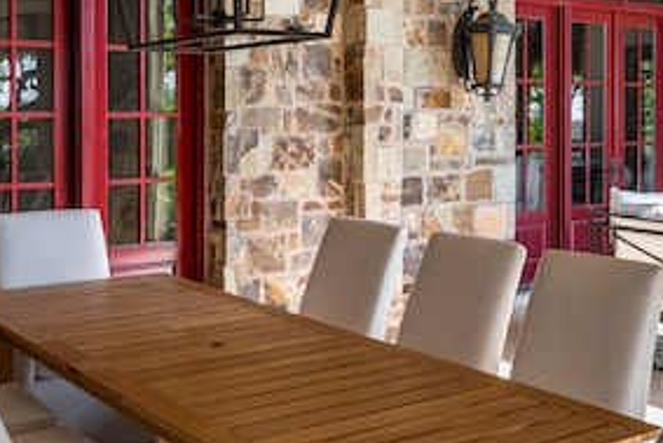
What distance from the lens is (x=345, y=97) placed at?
5.53m

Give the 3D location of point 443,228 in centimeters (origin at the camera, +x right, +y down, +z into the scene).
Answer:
(68, 3, 600)

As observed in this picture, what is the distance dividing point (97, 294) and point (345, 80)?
2426 mm

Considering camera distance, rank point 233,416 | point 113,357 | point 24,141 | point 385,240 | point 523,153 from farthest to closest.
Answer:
point 523,153 > point 24,141 > point 385,240 > point 113,357 > point 233,416

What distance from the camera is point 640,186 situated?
296 inches

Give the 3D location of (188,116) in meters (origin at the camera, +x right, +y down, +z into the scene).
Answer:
(-0.76, -0.56, 5.16)

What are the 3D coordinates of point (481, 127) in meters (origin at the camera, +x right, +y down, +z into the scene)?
(0.96, -0.61, 6.30)

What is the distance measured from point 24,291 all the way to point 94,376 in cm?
119

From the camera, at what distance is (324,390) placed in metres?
2.42

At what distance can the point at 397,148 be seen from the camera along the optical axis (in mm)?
5633

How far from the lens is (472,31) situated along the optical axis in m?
5.98

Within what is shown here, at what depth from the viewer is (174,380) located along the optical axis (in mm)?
2478

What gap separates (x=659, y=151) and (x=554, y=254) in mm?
5196

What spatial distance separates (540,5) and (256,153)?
2.74 meters

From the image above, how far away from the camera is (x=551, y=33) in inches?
274

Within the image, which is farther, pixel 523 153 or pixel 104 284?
pixel 523 153

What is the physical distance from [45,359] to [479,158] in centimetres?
403

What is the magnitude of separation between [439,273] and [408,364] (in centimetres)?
55

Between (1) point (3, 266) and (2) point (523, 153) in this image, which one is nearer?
(1) point (3, 266)

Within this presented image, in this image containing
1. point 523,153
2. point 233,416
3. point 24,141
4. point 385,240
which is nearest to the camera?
point 233,416

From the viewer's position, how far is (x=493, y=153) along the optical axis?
6.38m

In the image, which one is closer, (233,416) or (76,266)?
(233,416)

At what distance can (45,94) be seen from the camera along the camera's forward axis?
15.3 feet
